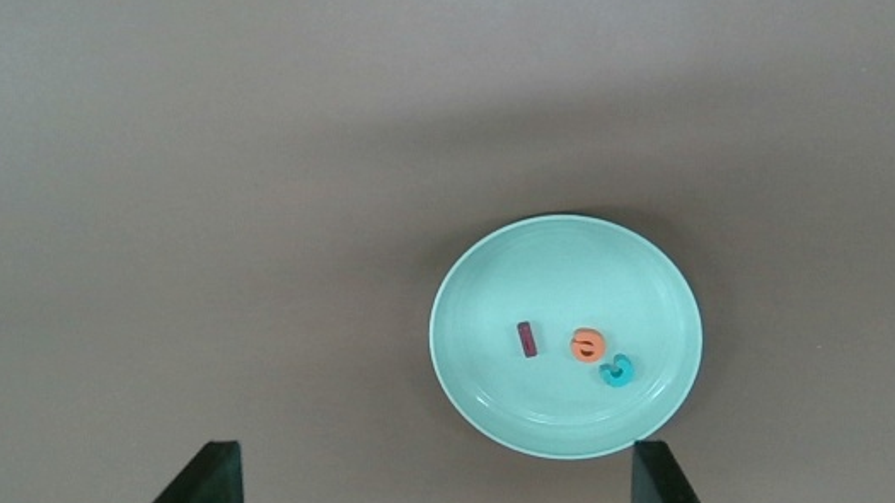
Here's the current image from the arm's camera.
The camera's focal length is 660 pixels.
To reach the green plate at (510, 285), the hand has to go right.
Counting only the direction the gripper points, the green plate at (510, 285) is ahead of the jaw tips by 33 centimetres.
